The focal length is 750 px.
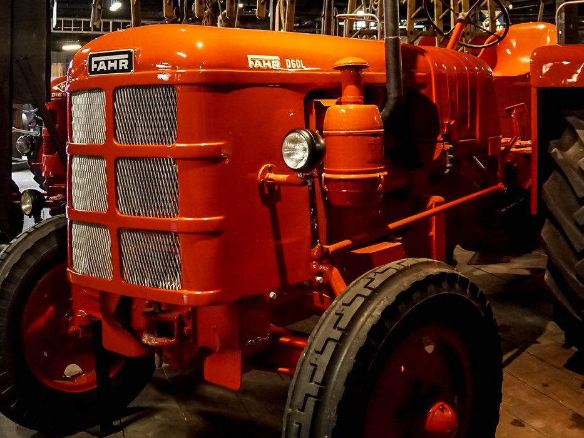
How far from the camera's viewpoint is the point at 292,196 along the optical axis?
83.3 inches

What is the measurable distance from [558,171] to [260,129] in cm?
141

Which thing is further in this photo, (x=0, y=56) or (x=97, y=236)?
(x=0, y=56)

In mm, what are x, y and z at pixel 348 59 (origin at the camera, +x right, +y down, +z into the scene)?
(166, -464, 2146)

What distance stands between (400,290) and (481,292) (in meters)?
0.35

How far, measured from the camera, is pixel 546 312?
3.93m

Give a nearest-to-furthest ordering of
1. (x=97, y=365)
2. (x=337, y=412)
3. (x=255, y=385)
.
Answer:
(x=337, y=412) → (x=97, y=365) → (x=255, y=385)

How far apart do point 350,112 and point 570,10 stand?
360cm

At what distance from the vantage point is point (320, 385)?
169cm

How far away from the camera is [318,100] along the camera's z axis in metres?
2.24

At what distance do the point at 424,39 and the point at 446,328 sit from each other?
2.13 meters

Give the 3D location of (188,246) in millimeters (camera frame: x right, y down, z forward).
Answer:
(-266, 70, 1948)

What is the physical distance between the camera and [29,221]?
7614 millimetres

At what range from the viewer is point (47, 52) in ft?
16.1

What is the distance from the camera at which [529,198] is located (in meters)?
3.66

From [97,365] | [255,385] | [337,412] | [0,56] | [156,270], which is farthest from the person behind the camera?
[0,56]

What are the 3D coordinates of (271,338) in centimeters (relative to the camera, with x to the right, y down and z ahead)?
(-6, 35, 223)

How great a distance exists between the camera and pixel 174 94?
1.92 meters

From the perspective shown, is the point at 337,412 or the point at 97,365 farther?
the point at 97,365

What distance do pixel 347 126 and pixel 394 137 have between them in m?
0.64

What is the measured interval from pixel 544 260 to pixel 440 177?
2540mm

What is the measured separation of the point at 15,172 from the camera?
13161 mm
